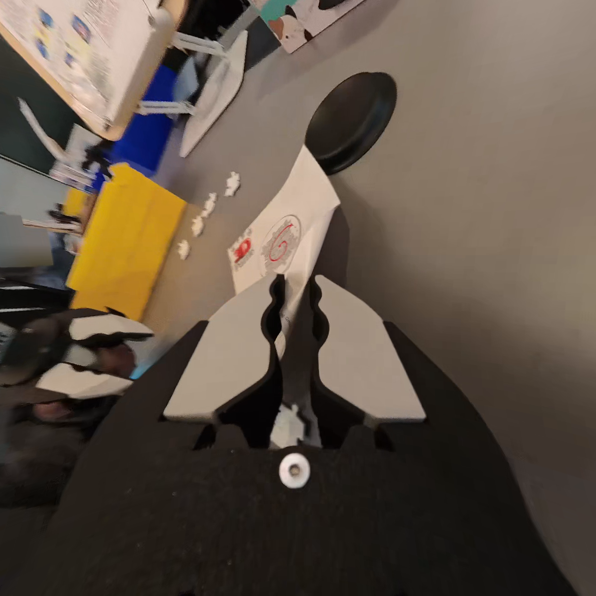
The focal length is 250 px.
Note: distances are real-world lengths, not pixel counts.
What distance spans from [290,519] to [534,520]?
0.119m

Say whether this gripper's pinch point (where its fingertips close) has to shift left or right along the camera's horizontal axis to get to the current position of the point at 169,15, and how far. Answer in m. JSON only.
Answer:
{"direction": "left", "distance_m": 0.166}

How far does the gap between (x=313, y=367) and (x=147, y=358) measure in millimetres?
423

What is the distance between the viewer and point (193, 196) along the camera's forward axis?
45.0cm

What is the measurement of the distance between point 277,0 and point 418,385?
40.6 cm

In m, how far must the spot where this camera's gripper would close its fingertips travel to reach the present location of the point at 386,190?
0.099

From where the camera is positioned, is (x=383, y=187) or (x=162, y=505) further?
(x=383, y=187)

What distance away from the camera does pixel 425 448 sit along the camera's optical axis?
0.057 metres

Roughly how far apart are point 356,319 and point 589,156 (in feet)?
0.426

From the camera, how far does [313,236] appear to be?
0.145 meters

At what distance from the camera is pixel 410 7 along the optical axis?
0.205m

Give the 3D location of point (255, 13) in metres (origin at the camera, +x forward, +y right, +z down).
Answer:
(0.463, -0.080, -0.527)

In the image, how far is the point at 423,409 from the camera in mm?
65

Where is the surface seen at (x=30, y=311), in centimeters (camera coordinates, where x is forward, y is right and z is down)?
(151.7, -162.3, 8.0)

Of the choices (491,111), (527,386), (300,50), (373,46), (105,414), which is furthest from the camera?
(105,414)

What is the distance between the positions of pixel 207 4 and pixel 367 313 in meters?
2.857

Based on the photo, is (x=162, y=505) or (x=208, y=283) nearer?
(x=162, y=505)

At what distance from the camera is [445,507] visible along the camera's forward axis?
45mm

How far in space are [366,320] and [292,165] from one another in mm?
229

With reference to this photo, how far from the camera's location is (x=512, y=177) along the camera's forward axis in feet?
0.424

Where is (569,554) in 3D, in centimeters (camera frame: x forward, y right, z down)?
(9.0, 9.8, 9.2)

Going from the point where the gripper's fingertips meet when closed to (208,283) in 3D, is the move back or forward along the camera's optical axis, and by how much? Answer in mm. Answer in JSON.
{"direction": "forward", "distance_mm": 187}

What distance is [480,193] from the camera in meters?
0.138

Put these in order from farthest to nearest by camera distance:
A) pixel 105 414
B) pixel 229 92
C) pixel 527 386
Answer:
pixel 229 92, pixel 105 414, pixel 527 386

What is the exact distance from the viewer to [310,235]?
5.77 inches

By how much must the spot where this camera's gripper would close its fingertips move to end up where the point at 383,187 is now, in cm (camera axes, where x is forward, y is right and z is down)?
(3.8, 6.3, -6.9)

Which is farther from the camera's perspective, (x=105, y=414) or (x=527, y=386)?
(x=105, y=414)
